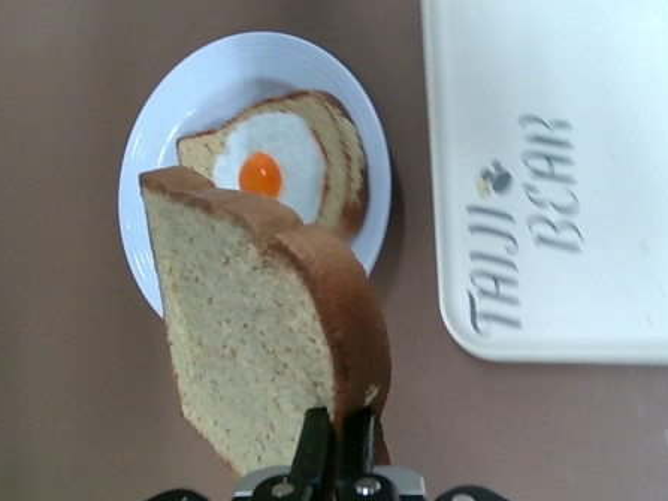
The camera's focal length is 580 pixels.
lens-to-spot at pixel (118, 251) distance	49.9 cm
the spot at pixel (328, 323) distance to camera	14.6 cm
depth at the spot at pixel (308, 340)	15.3 cm
